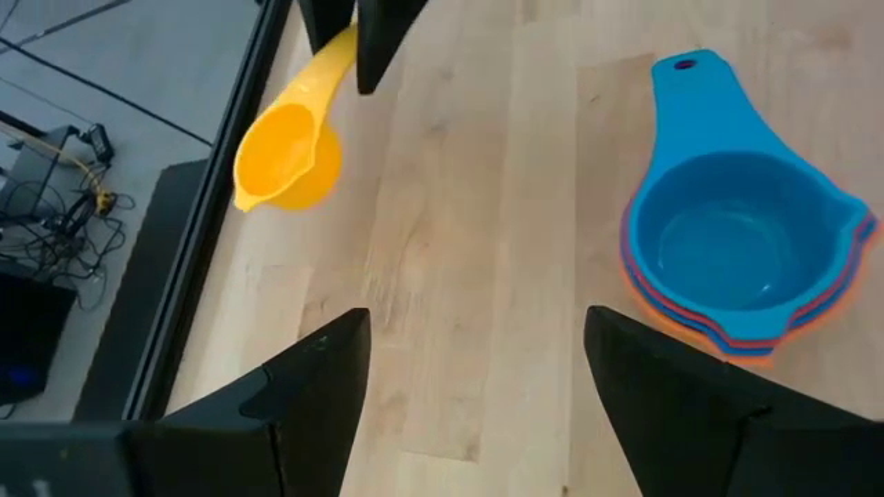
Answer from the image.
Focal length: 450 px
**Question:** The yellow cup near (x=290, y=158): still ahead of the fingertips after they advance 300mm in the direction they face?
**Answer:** No

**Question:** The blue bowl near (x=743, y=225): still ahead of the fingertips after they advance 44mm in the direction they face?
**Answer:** Yes

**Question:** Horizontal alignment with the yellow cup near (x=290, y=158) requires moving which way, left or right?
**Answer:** Left

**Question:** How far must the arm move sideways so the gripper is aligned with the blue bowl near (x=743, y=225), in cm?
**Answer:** 12.2cm to the right

